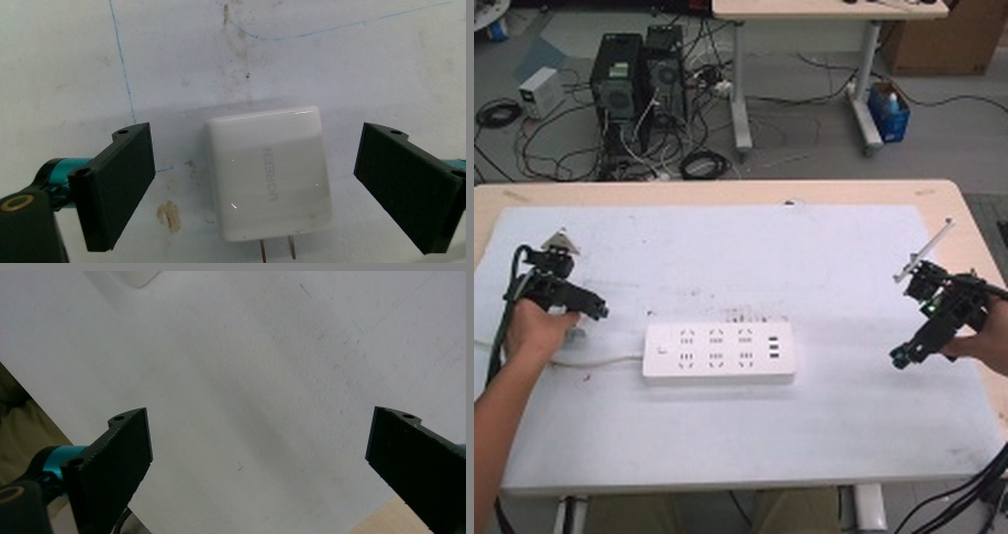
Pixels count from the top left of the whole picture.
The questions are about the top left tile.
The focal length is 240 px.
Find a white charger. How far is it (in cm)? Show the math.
Position in the image: (270, 174)
Edge pixels: (260, 113), (276, 236)
Span in pixels = sqrt((276 - 260)**2 + (236 - 113)**2) = 124 px
Real span ~ 4.9 cm
Distance from the camera = focal length * real span / span in pixels = 240 * 4.9 / 124 = 9.5 cm
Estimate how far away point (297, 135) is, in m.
0.09
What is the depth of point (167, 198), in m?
0.12
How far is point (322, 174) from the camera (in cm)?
9.2
